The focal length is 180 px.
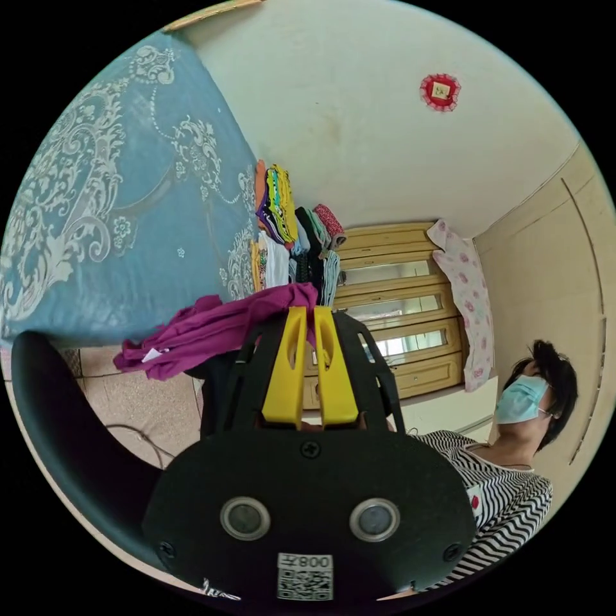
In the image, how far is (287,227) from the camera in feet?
3.812

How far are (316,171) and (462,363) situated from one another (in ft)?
9.207

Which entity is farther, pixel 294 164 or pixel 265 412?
pixel 294 164

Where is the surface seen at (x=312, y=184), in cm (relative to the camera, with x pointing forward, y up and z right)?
(139.0, 116.2, 2.6)

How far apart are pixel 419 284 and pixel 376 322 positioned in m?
0.754

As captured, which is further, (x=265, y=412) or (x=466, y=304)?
(x=466, y=304)

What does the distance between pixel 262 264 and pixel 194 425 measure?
1140mm

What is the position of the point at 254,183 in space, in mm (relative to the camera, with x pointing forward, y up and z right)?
(980, 859, -364)

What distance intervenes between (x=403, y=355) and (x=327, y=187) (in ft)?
6.739

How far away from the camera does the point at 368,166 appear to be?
1188 millimetres

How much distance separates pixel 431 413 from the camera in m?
1.755

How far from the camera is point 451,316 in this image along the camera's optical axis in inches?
76.28

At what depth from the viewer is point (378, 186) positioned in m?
1.442

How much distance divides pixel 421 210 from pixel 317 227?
1.478m

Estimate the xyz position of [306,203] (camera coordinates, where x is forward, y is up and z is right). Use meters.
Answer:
(1.648, 1.124, -0.030)

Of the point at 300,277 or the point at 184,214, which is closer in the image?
the point at 184,214

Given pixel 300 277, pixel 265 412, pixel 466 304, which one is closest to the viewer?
pixel 265 412

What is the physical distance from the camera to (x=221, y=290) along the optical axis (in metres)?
0.600

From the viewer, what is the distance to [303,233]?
151.8 cm

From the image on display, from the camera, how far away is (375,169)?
1.223m

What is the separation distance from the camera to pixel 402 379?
1976 mm

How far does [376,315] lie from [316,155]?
178.9cm

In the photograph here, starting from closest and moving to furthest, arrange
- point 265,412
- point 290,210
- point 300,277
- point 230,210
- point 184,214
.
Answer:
1. point 265,412
2. point 184,214
3. point 230,210
4. point 290,210
5. point 300,277
